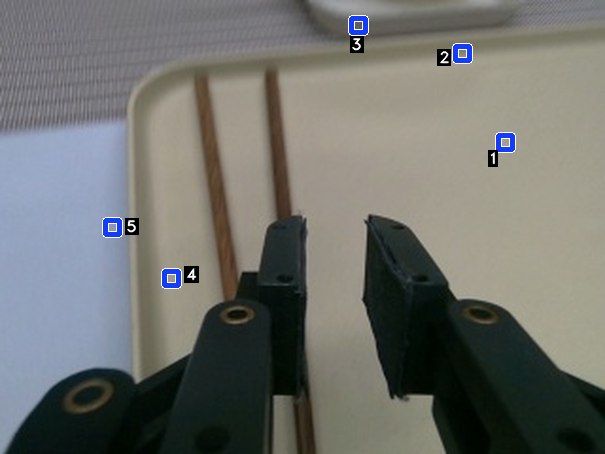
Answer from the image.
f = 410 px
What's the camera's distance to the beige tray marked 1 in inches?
8.1 inches
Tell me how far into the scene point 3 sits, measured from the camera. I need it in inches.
9.6 inches
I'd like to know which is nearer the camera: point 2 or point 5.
Point 5
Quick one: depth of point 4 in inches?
6.0 inches
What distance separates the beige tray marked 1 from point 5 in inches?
7.4 inches
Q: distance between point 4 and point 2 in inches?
8.1 inches
